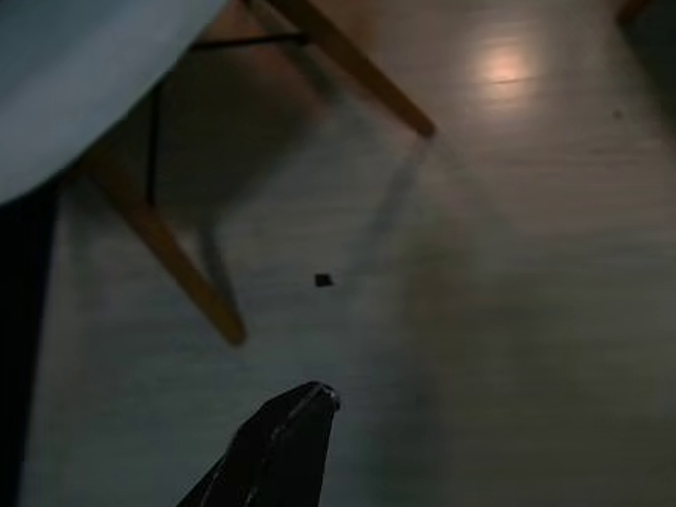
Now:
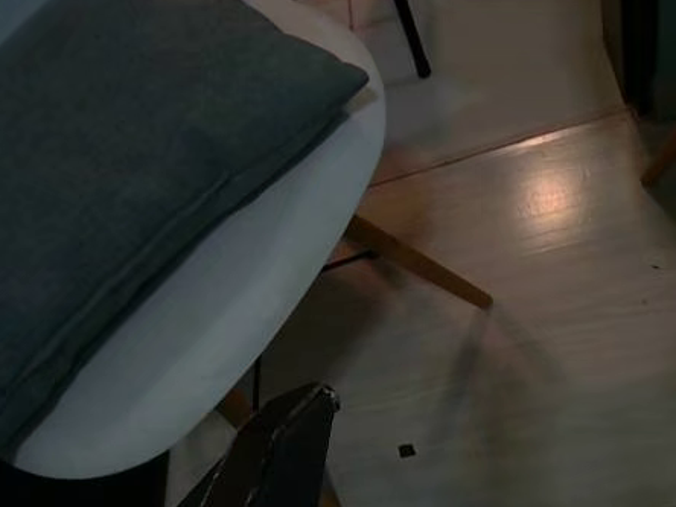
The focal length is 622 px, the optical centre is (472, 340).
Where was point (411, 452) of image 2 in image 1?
[328, 283]
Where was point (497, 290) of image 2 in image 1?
[441, 118]
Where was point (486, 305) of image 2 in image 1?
[428, 133]
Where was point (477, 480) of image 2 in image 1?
[396, 319]
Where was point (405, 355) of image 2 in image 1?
[331, 178]
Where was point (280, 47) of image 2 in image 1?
out of view
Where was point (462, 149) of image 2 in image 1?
out of view
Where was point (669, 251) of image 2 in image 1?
[632, 101]
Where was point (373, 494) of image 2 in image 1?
[282, 322]
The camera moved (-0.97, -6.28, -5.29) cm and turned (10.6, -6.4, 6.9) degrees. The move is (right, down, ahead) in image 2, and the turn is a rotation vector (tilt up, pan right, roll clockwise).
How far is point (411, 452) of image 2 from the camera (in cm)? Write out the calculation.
In image 1: (328, 283)
Lens distortion: small
With the camera's turn undone = (328, 283) rotated by (-10.6, 6.4, -6.9) degrees = (401, 412)
Parallax in y = 412 - 452 = -40 px
Pixels from centre = 412 - 340 = 72 px
Depth = (focal length * move down - pixels from centre * move ahead) / parallax = (622 * (-6.28) - 72 * (-5.29)) / (-40) = (-3906.16 - (-380.88)) / (-40) = -3525.28 / (-40) = 88.1 cm
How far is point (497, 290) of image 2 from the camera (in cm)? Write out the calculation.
In image 1: (441, 118)
Lens distortion: small
With the camera's turn undone = (441, 118) rotated by (-10.6, 6.4, -6.9) degrees = (492, 242)
Parallax in y = 242 - 290 = -48 px
Pixels from centre = 242 - 340 = -98 px
Depth = (focal length * move down - pixels from centre * move ahead) / parallax = (622 * (-6.28) - (-98) * (-5.29)) / (-48) = (-3906.16 - 518.42) / (-48) = -4424.58 / (-48) = 92.2 cm
